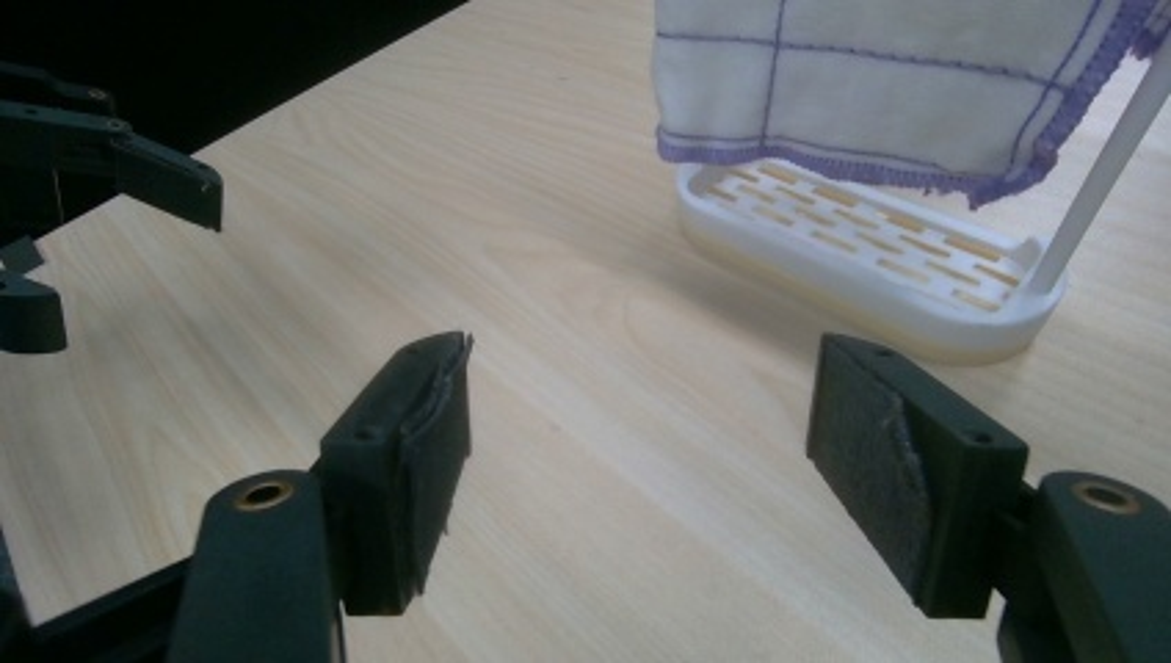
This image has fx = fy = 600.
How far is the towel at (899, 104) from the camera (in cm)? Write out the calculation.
Real size ≈ 12.7 cm
Edge pixels: (658, 104), (1086, 104)
Size in the image = 1086 - 658 = 428 px
Depth = focal length * real size / size in the image = 600 * 12.7 / 428 = 17.8 cm
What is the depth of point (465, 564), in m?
0.215
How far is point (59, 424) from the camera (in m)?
0.295
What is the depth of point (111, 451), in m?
0.278
